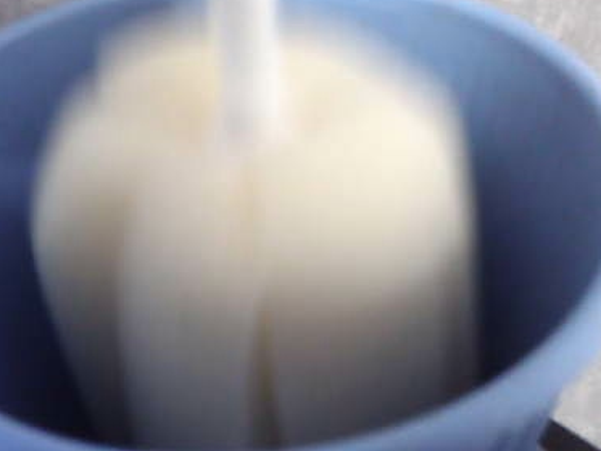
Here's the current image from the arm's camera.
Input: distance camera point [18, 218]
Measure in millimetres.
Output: 102 millimetres
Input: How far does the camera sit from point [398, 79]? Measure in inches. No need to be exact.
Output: 4 inches
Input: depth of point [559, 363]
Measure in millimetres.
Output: 59 millimetres
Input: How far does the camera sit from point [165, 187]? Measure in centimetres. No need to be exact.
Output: 11 centimetres
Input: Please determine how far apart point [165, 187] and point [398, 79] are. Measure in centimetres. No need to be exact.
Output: 4 centimetres
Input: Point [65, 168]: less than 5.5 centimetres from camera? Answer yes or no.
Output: no
